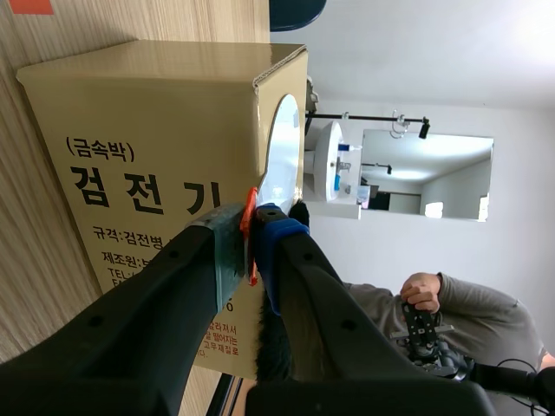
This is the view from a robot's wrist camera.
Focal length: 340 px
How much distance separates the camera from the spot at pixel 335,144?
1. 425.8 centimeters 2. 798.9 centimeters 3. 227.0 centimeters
3. 227.0 centimeters
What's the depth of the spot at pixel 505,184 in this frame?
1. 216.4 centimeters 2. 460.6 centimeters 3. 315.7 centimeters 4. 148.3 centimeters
1. 216.4 centimeters
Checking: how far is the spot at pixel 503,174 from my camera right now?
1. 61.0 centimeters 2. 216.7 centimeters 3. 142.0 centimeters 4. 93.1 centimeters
2. 216.7 centimeters
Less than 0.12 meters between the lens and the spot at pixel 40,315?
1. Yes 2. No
2. No
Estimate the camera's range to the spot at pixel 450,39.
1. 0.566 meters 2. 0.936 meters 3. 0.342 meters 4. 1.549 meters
4. 1.549 meters
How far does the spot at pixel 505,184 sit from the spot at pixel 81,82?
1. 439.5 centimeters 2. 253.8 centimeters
2. 253.8 centimeters
